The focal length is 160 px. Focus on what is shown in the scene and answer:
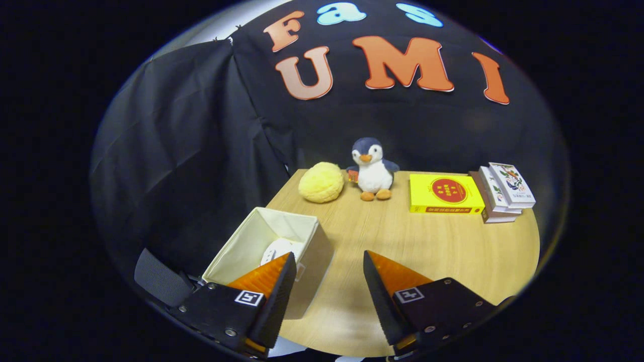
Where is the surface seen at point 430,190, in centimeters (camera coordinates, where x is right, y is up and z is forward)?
(33.7, -1.0, 46.7)

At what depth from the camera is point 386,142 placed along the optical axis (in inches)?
27.30

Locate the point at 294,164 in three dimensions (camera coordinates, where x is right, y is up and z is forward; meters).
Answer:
(-0.226, 0.178, 1.085)

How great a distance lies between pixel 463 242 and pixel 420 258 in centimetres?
14.1

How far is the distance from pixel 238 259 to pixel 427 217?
0.53 m

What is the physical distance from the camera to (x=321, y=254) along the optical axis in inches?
13.15

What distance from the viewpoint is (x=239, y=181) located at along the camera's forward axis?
0.93 metres

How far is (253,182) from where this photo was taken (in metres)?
0.96

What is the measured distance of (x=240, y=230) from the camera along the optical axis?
33.5 cm

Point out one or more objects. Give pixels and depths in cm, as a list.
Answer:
- plush penguin (372,170): 52.3 cm
- yellow book (446,193): 43.3 cm
- cream fabric storage box (306,252): 27.1 cm
- white shoe (277,249): 41.2 cm
- wooden table (432,246): 34.4 cm
- yellow fluffy ball (322,182): 54.8 cm

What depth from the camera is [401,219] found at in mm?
450

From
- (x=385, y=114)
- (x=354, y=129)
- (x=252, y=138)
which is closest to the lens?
(x=385, y=114)

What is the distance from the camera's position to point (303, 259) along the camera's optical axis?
10.32 inches

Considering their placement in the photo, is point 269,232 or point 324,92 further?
point 324,92

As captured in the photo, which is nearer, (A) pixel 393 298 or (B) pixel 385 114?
(A) pixel 393 298

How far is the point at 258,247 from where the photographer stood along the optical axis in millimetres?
386

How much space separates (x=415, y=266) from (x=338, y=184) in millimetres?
385

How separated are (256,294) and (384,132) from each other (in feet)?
2.46
